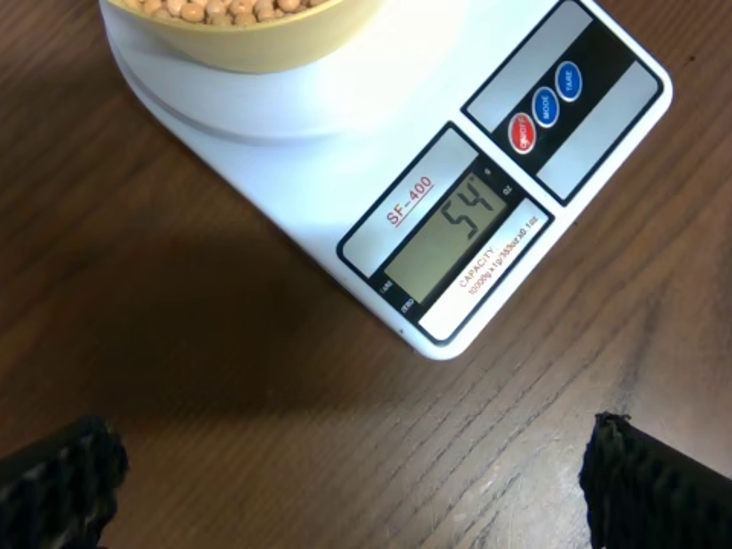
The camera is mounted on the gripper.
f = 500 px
1. Taking the camera as the origin, where is the display? Express it as x, y, z in inches along x right, y down, z forward.
(1.3, -0.6, 7.3)
